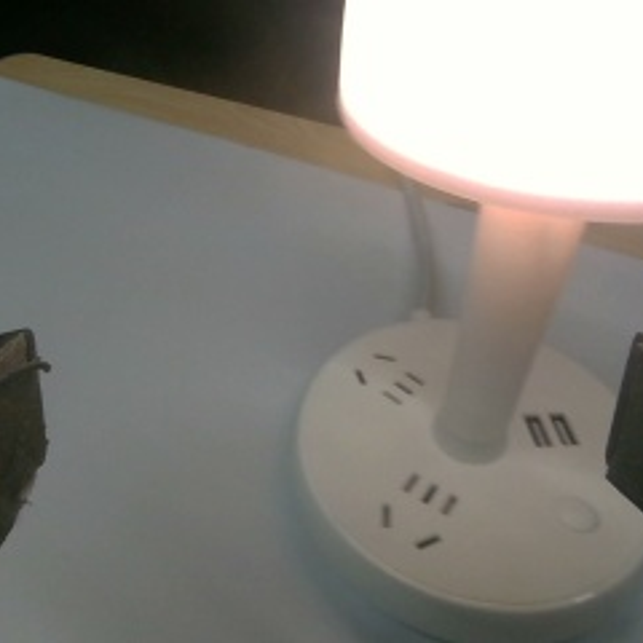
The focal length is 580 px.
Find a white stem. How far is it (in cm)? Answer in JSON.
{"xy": [499, 333], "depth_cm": 15.0}
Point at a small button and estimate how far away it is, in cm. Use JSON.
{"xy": [580, 513], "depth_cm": 17.1}
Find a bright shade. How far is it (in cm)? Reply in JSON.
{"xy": [596, 92], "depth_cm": 9.3}
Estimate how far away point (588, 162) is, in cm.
9.7
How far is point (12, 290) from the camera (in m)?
0.306
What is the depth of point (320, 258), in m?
0.314
